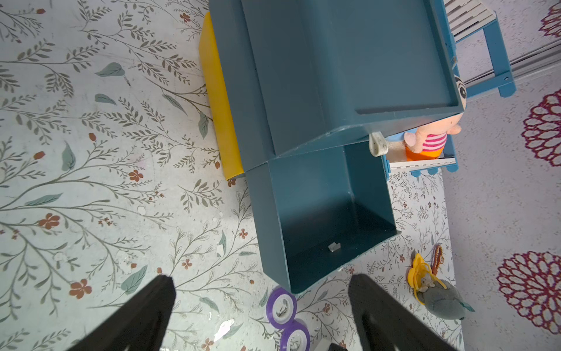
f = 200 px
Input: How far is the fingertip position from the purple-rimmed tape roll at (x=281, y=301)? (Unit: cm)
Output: around 26.1 cm
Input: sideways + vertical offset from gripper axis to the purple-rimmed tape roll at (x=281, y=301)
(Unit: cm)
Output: right: 2.4 cm, then down: 22.4 cm
